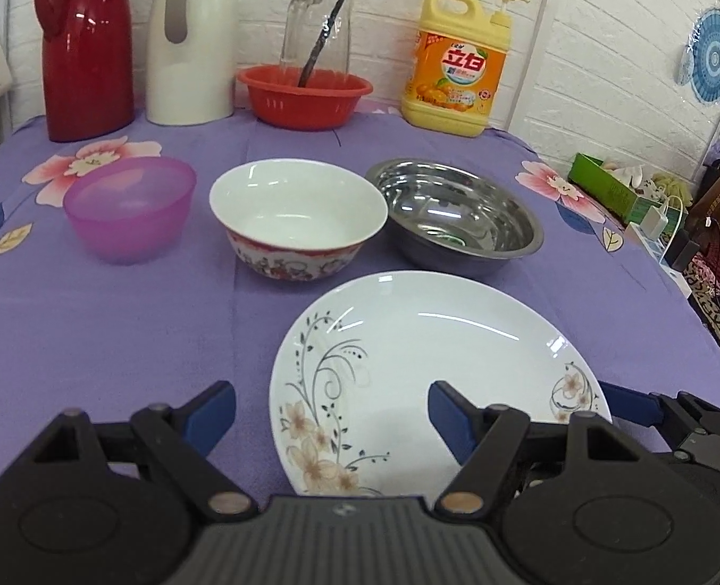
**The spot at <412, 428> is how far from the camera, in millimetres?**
The depth is 189 mm.

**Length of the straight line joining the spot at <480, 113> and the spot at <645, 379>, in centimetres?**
47.5 cm

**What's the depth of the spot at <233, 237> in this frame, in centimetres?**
21.7 cm from the camera.

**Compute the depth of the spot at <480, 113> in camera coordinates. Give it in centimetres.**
It's about 56.4 cm away.

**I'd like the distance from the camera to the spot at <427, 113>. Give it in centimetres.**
55.7 cm, roughly.

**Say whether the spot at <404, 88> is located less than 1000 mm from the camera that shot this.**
yes

